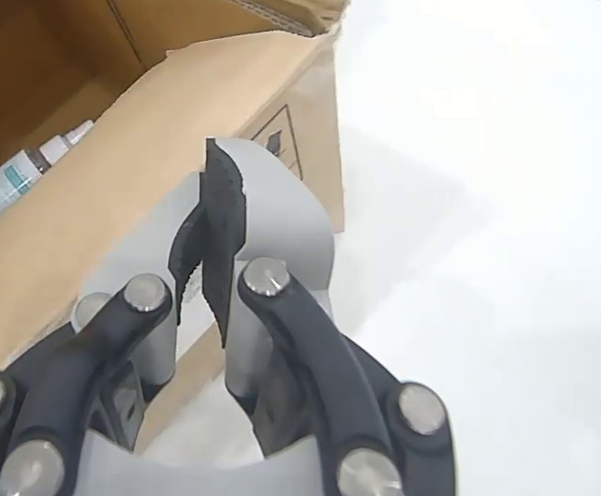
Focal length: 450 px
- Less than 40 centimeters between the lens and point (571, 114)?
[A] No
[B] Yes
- B
